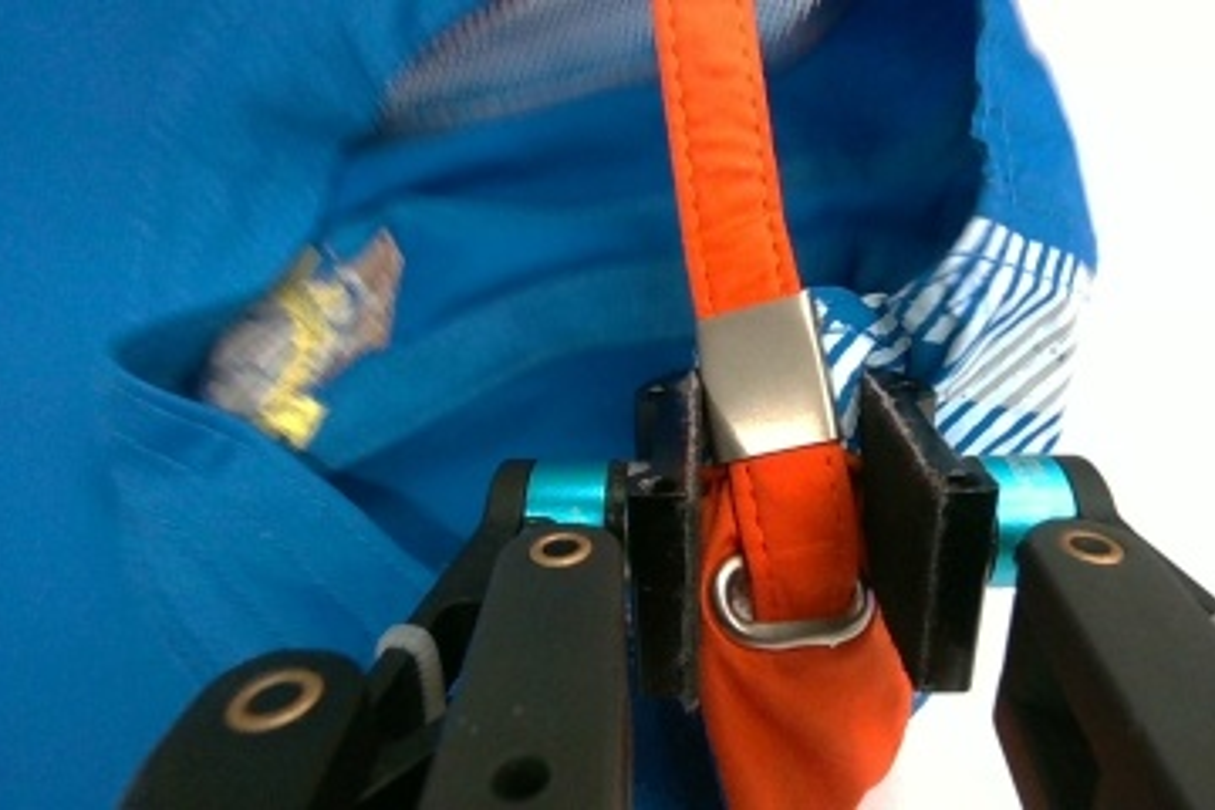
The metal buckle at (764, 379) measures 1.6 centimetres across.
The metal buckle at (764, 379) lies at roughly 9.4 centimetres from the camera.
